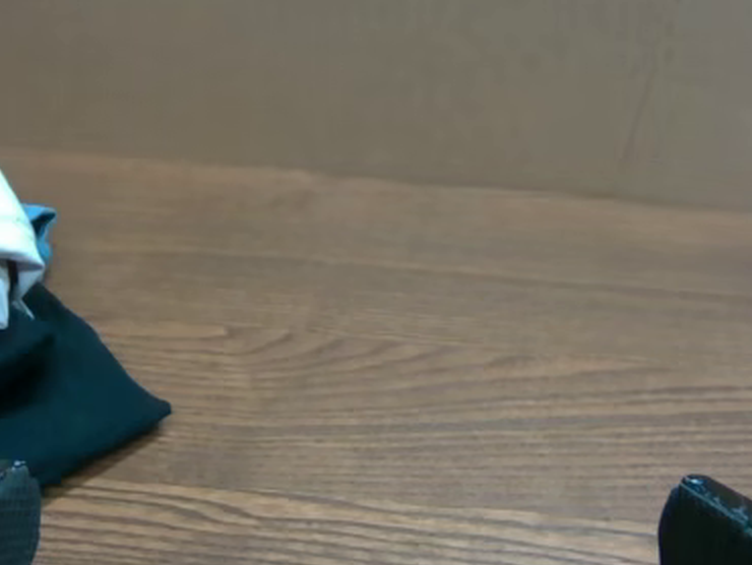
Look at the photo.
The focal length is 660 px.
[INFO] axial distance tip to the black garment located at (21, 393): 166 millimetres
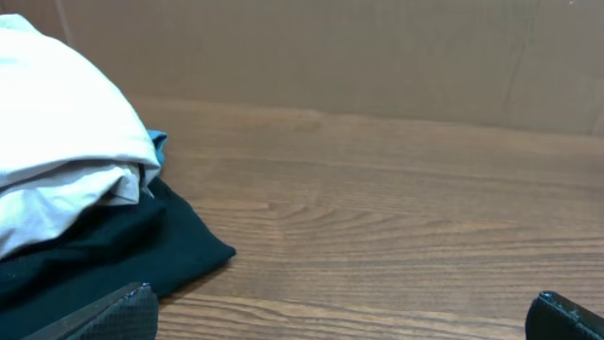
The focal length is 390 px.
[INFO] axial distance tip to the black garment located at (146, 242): 166 millimetres
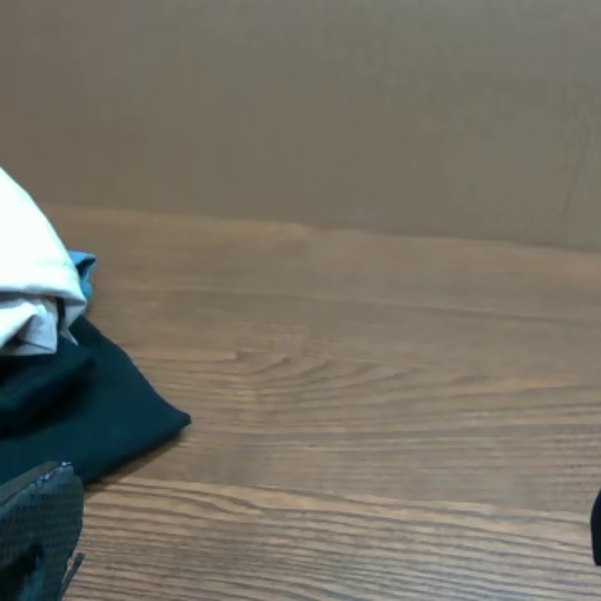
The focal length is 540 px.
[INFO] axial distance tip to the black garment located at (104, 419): 165 millimetres
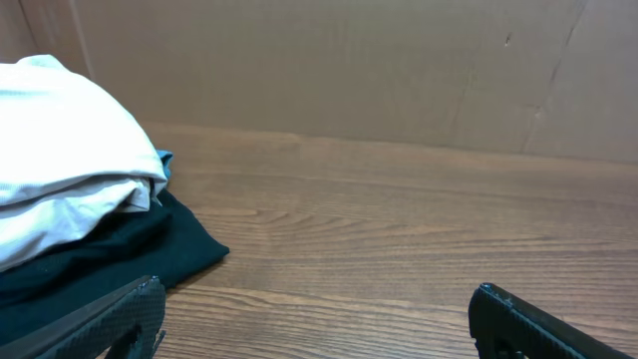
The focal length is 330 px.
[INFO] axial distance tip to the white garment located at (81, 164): 150 millimetres
